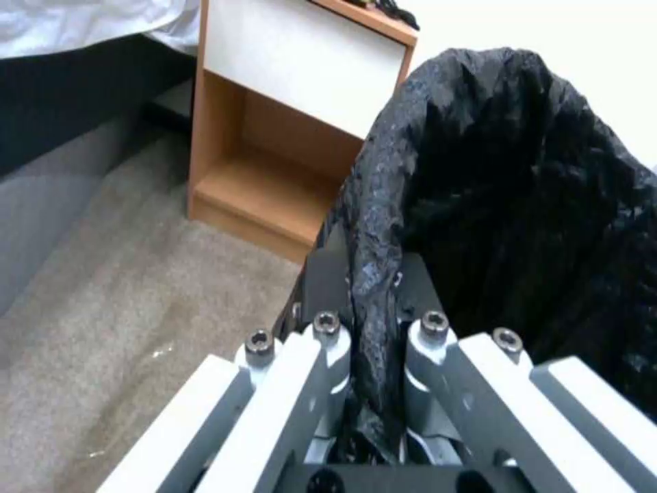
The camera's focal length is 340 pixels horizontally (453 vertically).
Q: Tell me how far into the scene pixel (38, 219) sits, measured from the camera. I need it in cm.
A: around 54.1 cm
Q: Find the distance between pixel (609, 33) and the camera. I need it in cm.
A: around 82.2 cm
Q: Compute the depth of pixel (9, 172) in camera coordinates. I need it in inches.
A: around 17.1 in
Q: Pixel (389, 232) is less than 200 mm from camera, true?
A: yes
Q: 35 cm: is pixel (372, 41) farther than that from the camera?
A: yes
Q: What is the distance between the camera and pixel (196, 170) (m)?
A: around 0.744 m
